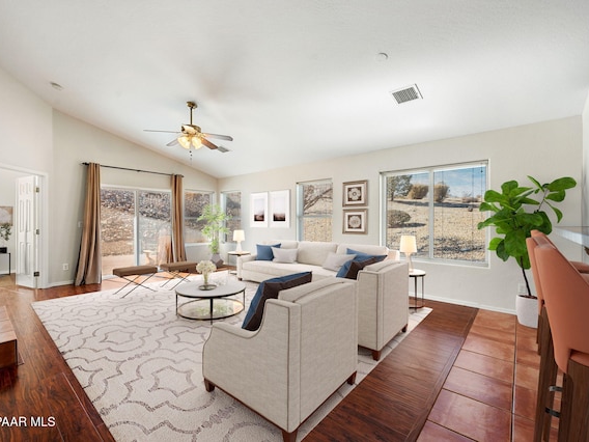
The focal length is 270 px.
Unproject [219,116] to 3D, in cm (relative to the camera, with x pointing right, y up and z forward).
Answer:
(-131, 180, 470)

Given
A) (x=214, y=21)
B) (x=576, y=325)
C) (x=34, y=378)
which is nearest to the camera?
(x=576, y=325)

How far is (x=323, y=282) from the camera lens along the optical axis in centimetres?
204

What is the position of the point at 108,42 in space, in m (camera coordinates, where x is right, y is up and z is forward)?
(-2.21, 2.12, 3.17)

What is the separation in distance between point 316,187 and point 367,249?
2090 mm

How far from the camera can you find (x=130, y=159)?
246 inches

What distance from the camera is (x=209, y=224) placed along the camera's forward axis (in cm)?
763

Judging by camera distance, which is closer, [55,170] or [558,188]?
[558,188]

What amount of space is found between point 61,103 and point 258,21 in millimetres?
4543

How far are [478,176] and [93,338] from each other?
18.1ft

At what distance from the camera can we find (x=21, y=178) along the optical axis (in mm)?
5343

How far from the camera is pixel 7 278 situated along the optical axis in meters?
5.76

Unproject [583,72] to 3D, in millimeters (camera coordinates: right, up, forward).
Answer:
(2839, 1468, 2824)

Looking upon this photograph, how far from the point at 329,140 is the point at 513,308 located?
373 cm

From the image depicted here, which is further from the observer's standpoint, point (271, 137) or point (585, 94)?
point (271, 137)

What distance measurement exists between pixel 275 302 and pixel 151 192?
20.6 ft

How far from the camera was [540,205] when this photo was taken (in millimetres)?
3663

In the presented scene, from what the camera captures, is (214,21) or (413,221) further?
(413,221)

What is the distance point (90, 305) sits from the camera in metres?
4.00

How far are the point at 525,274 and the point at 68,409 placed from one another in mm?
4966

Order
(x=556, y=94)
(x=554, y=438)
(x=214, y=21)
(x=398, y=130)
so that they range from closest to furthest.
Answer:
(x=554, y=438) → (x=214, y=21) → (x=556, y=94) → (x=398, y=130)

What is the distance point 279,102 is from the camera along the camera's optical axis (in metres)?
4.00

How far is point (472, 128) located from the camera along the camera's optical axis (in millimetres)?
4053
